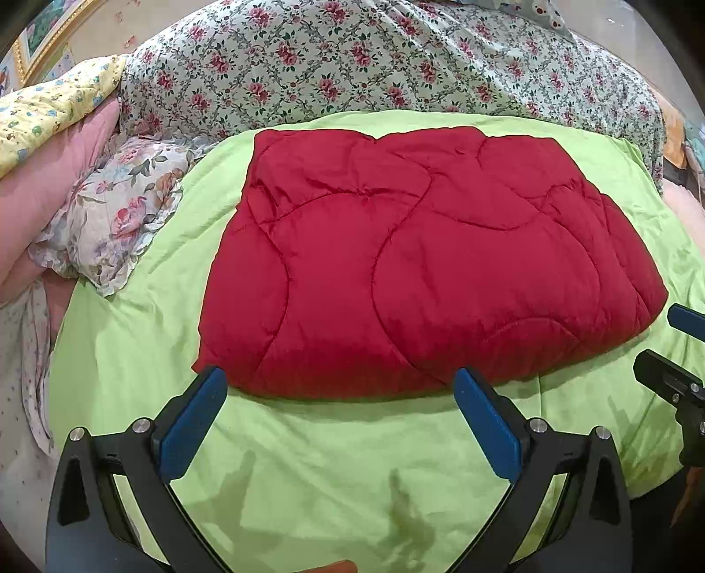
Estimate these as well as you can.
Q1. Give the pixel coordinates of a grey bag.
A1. no grey bag visible

